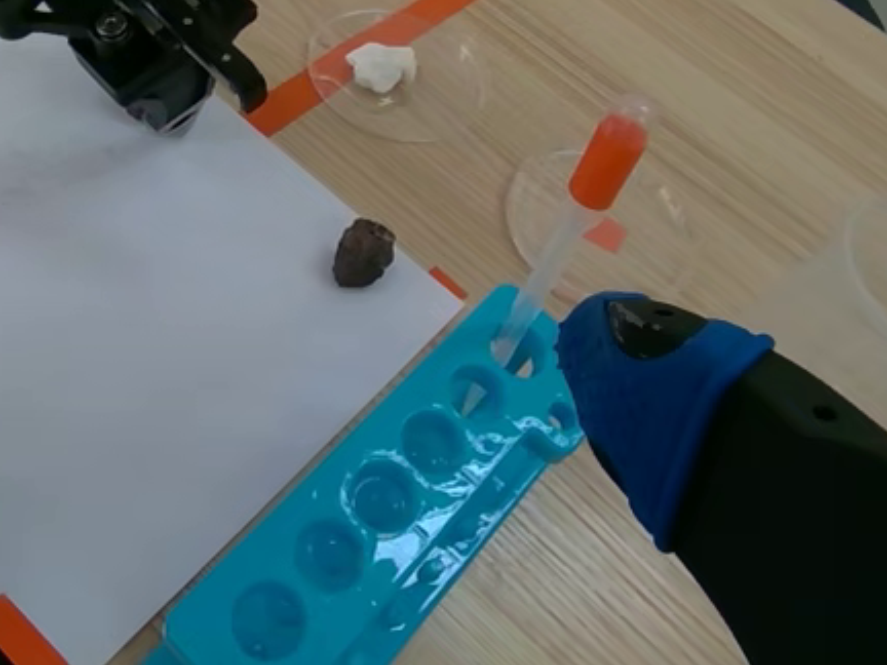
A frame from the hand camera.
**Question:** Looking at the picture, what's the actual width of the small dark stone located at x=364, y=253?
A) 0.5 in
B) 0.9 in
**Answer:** B

